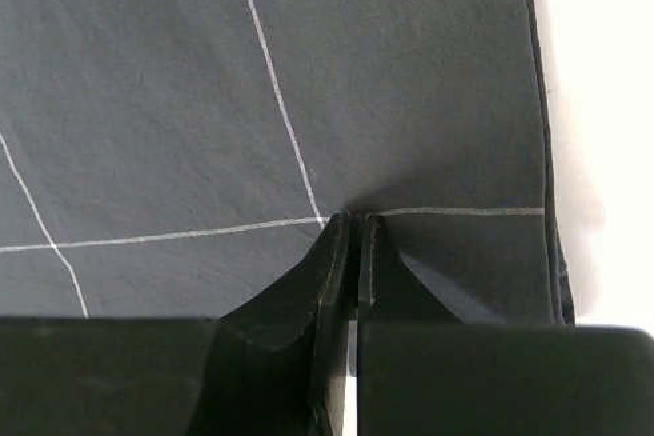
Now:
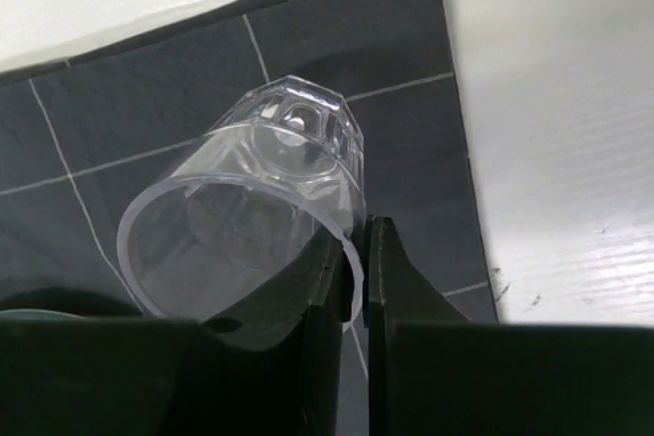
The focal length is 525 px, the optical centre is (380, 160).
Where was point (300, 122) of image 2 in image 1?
out of view
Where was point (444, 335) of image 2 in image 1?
on the gripper
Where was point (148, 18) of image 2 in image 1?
out of view
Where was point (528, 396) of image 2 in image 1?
on the gripper
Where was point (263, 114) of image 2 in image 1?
out of view
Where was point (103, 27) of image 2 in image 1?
out of view
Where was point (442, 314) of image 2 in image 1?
on the gripper
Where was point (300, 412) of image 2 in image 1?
on the gripper
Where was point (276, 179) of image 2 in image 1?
out of view
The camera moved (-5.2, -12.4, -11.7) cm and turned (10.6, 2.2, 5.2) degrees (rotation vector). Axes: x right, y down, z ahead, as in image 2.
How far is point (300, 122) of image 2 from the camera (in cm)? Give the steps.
Match in image 1: out of view, so can't triangulate
Depth ~ 16.9 cm
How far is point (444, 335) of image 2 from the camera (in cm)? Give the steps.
Match in image 1: it moves with the camera, so can't triangulate
Depth ~ 3.3 cm
